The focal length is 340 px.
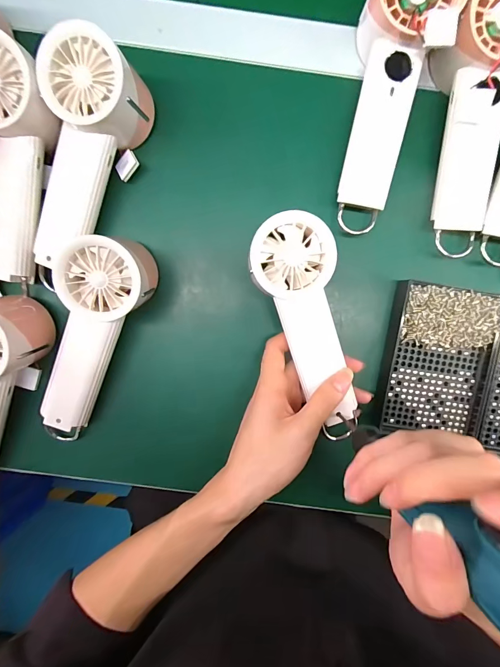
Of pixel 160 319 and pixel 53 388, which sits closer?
pixel 53 388

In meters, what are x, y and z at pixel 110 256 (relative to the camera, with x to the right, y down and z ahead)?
(-0.104, -0.057, 0.254)

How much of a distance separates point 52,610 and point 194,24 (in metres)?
0.507

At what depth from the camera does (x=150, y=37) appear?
0.296 meters

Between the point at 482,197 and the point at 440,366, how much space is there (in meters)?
0.146

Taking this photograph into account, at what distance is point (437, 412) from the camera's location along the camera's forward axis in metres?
0.303

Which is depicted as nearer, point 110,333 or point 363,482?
point 363,482

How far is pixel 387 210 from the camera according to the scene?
0.996ft

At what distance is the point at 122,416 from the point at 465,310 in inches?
13.71

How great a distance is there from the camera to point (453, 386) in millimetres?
302

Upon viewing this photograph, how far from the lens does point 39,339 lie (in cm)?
29.0

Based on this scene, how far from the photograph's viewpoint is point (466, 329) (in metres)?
0.288

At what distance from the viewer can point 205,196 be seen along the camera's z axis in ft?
1.017

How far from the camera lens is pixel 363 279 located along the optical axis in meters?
0.313

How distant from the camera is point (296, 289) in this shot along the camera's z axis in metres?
0.256

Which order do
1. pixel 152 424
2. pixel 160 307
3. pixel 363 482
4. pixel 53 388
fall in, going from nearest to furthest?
pixel 363 482 < pixel 53 388 < pixel 160 307 < pixel 152 424

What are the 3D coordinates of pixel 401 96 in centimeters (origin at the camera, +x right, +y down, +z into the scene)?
(11.7, -18.3, 26.4)

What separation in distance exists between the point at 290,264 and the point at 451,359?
6.91 inches

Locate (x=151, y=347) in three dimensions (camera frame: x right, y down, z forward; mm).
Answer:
(-103, 15, 354)

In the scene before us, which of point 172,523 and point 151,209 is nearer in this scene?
point 172,523

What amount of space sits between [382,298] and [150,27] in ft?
1.027

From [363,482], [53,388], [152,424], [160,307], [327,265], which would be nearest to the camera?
[363,482]

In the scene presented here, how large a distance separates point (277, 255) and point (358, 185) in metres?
0.102
